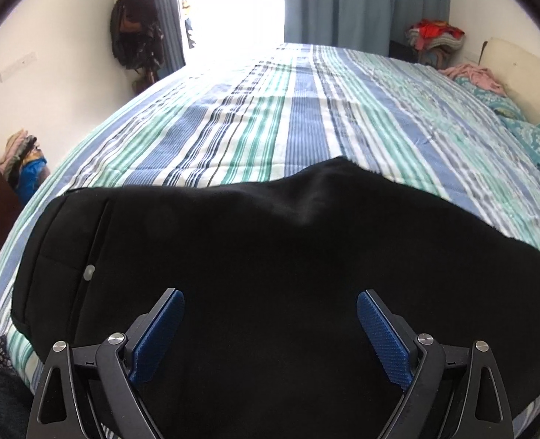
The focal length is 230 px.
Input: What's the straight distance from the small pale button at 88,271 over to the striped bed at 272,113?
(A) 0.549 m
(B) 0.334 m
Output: B
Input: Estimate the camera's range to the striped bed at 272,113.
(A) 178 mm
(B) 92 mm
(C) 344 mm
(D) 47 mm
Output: C
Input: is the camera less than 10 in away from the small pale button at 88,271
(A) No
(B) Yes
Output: B
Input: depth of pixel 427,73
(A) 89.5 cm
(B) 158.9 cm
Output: A
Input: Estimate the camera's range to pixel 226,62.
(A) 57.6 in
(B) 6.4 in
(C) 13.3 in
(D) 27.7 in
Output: D
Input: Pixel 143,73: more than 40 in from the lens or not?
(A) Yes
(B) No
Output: A
